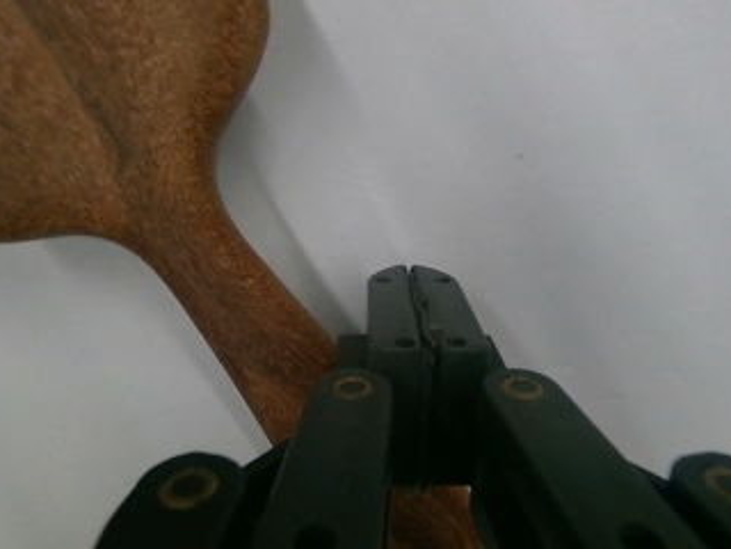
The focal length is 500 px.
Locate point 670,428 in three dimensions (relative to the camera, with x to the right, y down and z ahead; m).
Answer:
(0.077, 0.039, 0.125)

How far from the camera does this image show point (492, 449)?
0.221 feet

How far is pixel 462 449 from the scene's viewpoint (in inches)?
3.05

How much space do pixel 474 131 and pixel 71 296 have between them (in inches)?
4.20

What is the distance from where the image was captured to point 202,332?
0.309 ft

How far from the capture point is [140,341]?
12.1 centimetres

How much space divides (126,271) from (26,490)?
0.192 ft

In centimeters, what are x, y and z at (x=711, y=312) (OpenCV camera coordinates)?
(8.9, 1.0, 12.6)

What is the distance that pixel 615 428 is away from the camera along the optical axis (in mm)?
124

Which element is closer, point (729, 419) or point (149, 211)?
point (149, 211)

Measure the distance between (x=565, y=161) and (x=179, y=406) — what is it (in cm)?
11.4

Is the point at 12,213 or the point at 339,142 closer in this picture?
the point at 12,213

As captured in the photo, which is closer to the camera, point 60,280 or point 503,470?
point 503,470

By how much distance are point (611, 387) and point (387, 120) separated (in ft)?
0.287

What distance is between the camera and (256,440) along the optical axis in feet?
0.397

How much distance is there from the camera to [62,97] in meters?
0.087

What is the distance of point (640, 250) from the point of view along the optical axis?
4.94 inches

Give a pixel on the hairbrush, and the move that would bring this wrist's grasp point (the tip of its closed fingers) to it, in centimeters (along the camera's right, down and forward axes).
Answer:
(55,113), offset (-6.4, -3.5, -2.5)
